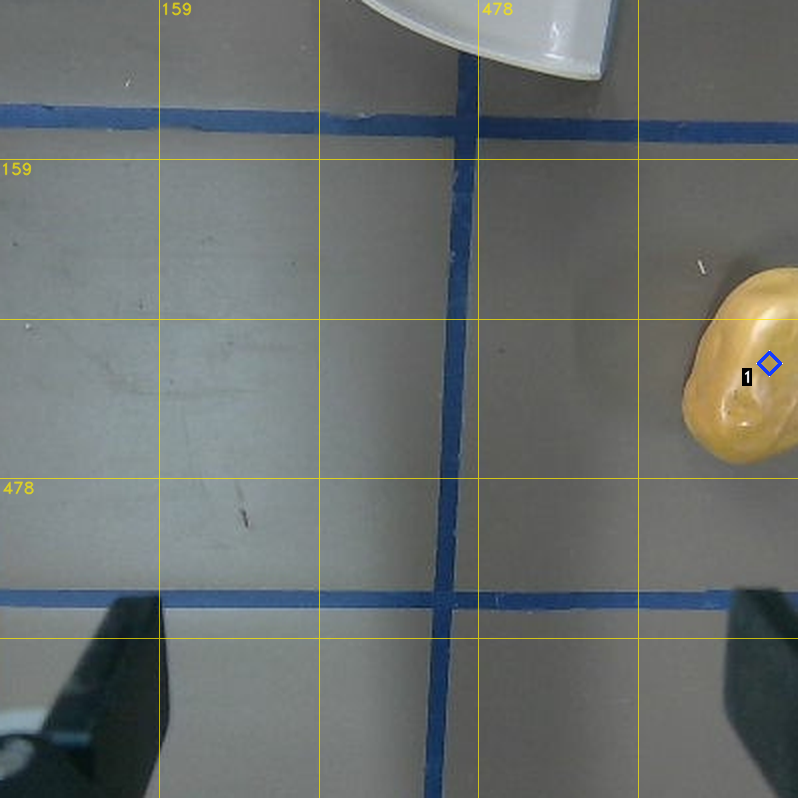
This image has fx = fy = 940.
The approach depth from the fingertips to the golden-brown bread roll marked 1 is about 25.6 centimeters.
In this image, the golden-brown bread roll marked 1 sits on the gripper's right.
